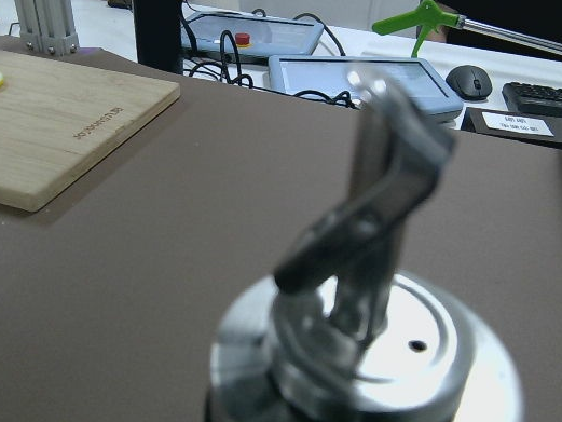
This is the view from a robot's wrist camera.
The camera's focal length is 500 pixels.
Operator: How far from the camera would you say pixel (258, 143) is? Report lengths in cm.
Robot: 48.2 cm
Operator: What's the spatial distance between pixel (176, 45) and pixel (292, 24)? Report lengths in cm.
Robot: 40.5 cm
Operator: If I'm looking through this camera, how far away is pixel (80, 54)? Report lengths in cm.
Robot: 62.4 cm
Operator: between pixel (397, 209) and pixel (395, 60) which is further from camera
Robot: pixel (395, 60)
Operator: Depth of pixel (292, 24) from the viewer? Report lengths in cm.
Robot: 108.7 cm
Operator: Could you estimate how far pixel (176, 45) is from the camera? Report lengths in cm.
Robot: 76.4 cm
